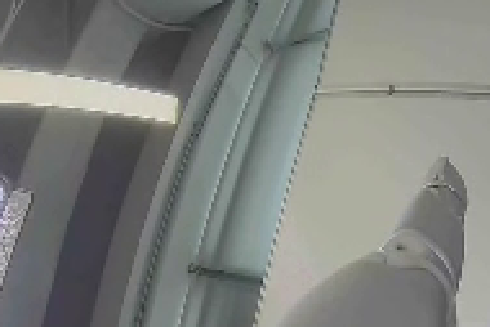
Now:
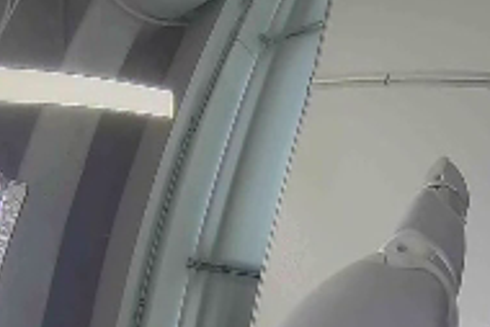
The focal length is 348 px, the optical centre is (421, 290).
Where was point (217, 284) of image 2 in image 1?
[219, 290]
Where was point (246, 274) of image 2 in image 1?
[248, 279]
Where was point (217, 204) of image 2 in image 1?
[220, 210]
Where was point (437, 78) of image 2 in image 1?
[440, 90]
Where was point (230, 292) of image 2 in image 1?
[232, 298]
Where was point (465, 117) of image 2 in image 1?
[468, 129]
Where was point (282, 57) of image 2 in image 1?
[286, 65]
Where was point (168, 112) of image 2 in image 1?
[172, 117]
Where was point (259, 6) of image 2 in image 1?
[263, 13]
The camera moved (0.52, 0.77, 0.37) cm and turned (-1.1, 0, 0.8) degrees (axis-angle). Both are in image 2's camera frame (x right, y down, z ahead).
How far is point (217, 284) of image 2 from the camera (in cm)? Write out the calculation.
In image 1: (219, 290)
Lens distortion: too large to triangulate
Depth: about 154.2 cm
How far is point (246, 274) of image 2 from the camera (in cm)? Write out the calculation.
In image 1: (248, 279)
Lens distortion: too large to triangulate
Depth: about 148.9 cm
